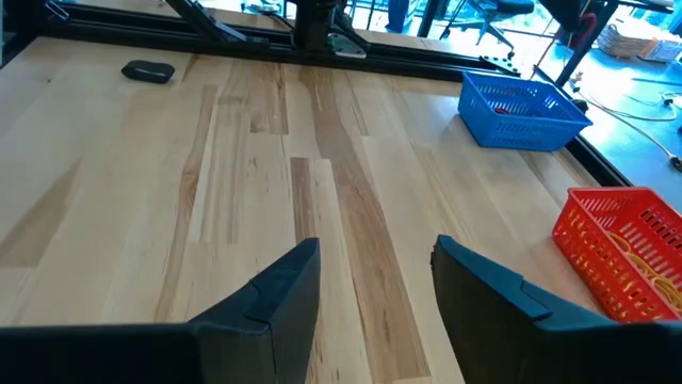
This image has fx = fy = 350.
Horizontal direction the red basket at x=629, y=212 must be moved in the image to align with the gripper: left.
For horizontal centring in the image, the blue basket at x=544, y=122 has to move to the left.
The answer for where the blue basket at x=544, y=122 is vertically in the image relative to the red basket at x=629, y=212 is up.
